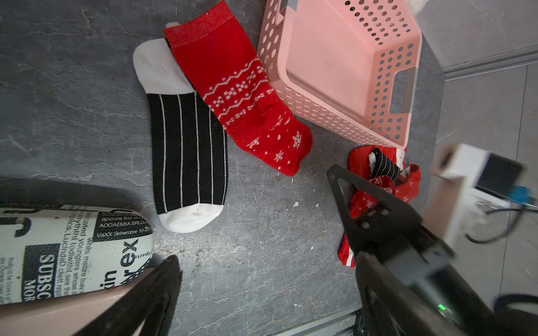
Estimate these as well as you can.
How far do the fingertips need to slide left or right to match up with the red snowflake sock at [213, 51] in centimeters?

5.7 cm to the left

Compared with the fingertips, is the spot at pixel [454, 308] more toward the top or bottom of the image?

bottom

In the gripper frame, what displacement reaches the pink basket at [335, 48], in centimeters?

11.8 cm to the right, 10.4 cm up and 31.5 cm forward

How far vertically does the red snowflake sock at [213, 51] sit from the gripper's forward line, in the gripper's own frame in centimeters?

9.4 cm up

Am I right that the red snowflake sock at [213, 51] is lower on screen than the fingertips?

no

